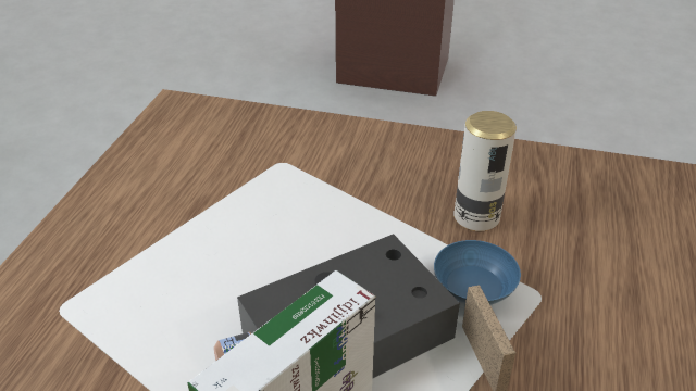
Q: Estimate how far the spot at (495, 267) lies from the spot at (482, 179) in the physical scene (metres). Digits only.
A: 0.094
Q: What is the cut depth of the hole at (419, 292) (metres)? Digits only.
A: 0.005
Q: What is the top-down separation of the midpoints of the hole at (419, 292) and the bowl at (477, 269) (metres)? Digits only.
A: 0.081
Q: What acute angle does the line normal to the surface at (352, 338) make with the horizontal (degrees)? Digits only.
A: 0
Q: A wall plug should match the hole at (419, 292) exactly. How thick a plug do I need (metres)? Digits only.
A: 0.015
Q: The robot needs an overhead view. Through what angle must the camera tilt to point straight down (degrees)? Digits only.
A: 51
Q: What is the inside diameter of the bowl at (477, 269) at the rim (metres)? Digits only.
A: 0.084
